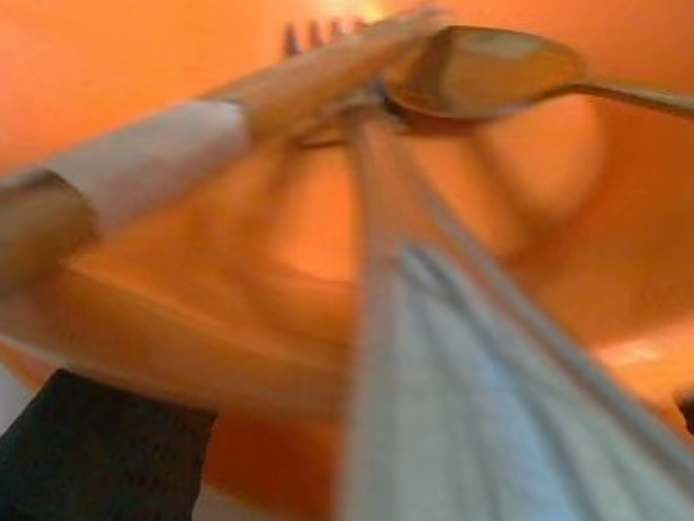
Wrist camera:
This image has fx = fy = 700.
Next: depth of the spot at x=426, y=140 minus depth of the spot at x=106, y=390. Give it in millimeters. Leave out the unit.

76

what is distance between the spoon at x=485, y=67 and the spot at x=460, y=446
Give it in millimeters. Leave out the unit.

99

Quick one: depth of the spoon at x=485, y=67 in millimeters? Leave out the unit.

143

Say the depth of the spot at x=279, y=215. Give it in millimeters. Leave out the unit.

131

